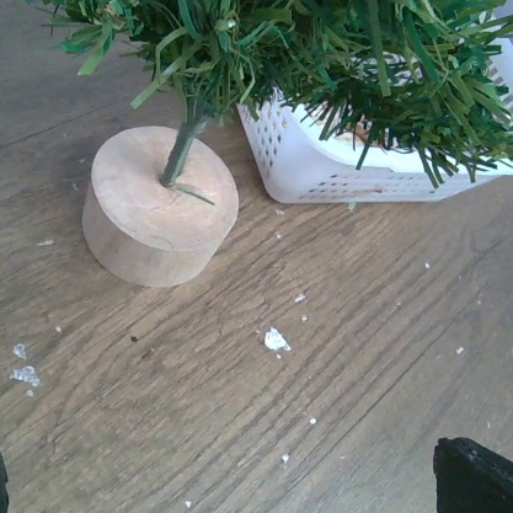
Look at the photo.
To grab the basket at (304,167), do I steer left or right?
From what I can see, right.
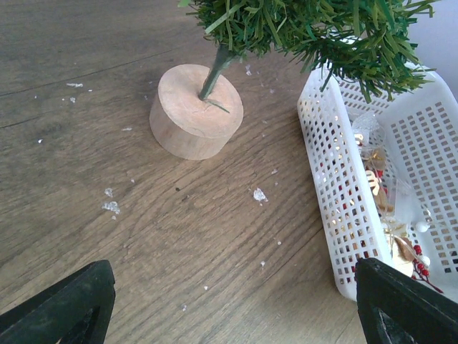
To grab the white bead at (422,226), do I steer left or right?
From what I can see, right.
